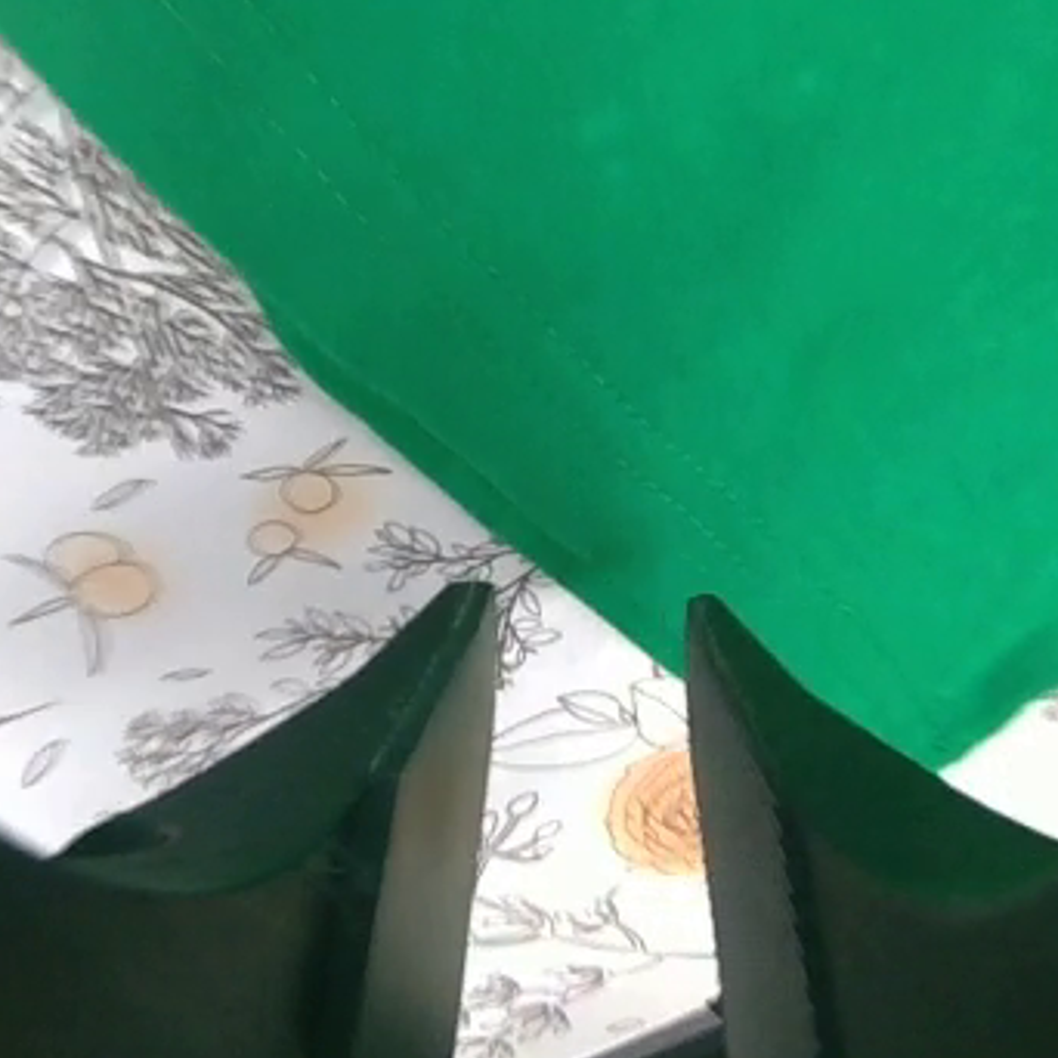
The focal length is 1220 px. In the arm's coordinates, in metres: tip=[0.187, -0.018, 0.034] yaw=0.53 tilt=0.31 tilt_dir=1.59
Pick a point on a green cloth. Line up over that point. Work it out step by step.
Green cloth: at (926, 177)
Spot straight below the gripper: (559, 517)
Offset right in the image ≈ 0.044 m
Offset up in the image ≈ 0.047 m
Image right, in the arm's axes = (cos(yaw), sin(yaw)) = (cos(0.53), sin(0.53)) = (0.863, 0.506)
Image up, in the arm's axes = (-sin(yaw), cos(yaw)) = (-0.506, 0.863)
Move = offset right · image right + offset up · image up = 0.044 · (0.863, 0.506) + 0.047 · (-0.506, 0.863) = (0.014, 0.063) m
Target = tip + move = (0.187, -0.018) + (0.014, 0.063) = (0.201, 0.045) m
Distance to move = √(0.014² + 0.063²) = 0.065 m
Lined up before the move (within 0.02 m)? 0.065 ≥ 0.02, so no
